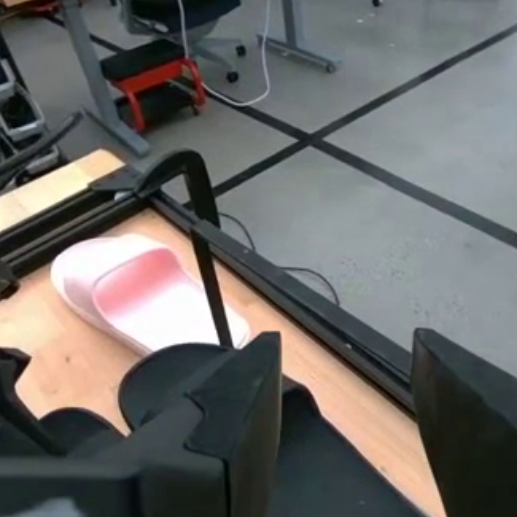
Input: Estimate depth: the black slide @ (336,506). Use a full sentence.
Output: From the viewpoint of this photo, the black slide @ (336,506) is 304 millimeters away.
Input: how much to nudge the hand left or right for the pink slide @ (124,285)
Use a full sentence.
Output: The off-center distance of the pink slide @ (124,285) from the gripper centerline is 173 millimeters left.
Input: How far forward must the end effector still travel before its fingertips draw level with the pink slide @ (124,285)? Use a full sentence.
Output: The gripper's remaining advance to be level with the pink slide @ (124,285) is 355 millimeters.
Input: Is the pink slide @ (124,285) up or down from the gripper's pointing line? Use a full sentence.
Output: For pointing at the pink slide @ (124,285), the required vertical shift in the end effector's frame is down.
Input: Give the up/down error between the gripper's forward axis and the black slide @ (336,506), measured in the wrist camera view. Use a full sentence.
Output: The tool-frame vertical offset from the gripper line to the black slide @ (336,506) comes out to 186 millimeters down.
